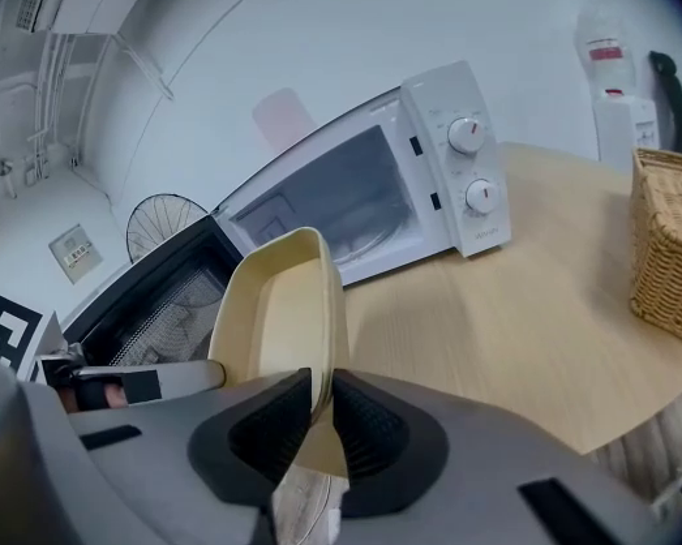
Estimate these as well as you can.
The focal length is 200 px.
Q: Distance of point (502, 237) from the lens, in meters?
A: 0.254 m
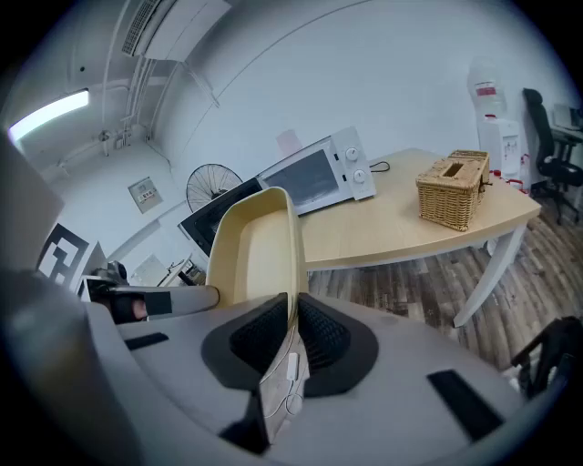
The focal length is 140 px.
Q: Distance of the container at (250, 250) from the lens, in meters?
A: 0.187 m
